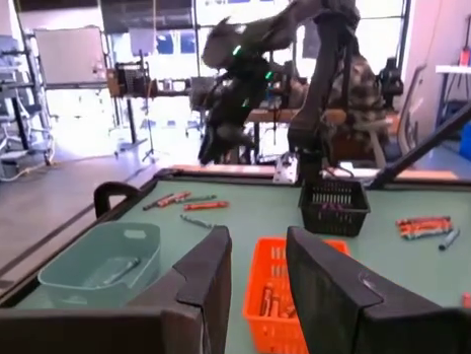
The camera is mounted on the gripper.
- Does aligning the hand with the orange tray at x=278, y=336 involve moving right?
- Yes.
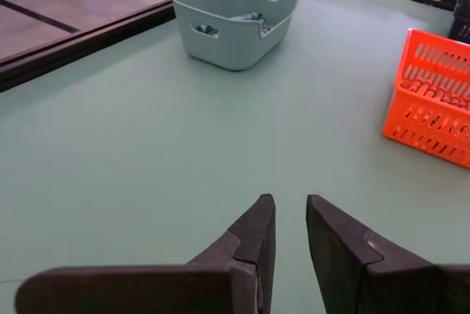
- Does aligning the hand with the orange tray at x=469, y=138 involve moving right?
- Yes.
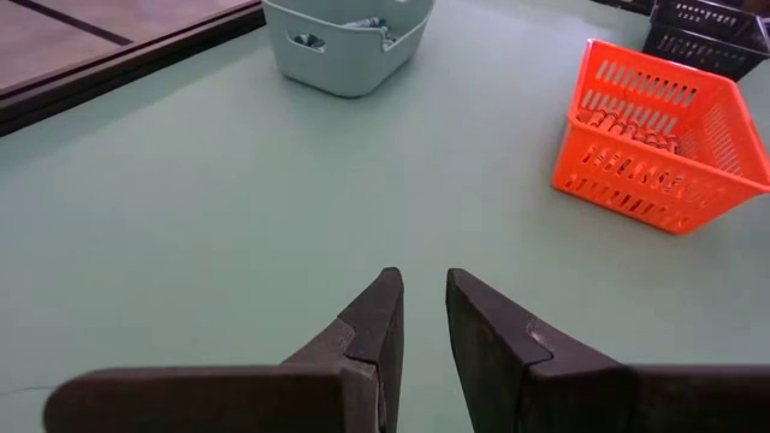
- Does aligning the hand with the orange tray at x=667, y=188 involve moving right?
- Yes.
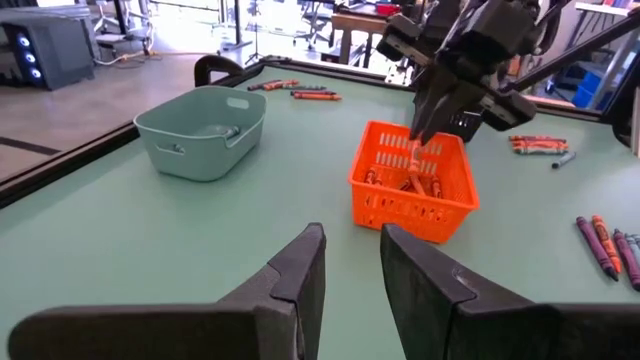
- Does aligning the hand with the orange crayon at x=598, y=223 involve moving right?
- Yes.
